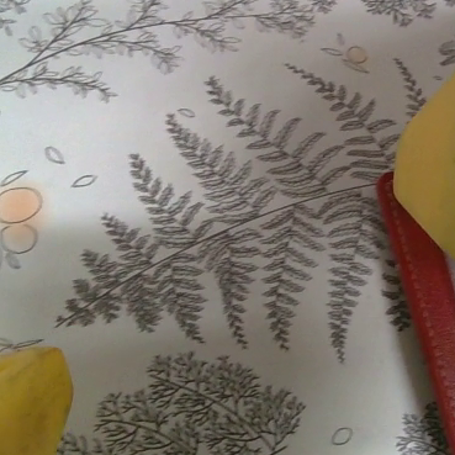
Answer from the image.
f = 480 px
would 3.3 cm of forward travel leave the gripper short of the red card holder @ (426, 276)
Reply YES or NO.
YES
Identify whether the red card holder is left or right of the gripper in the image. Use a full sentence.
From the hand's current position, the red card holder is to the right.
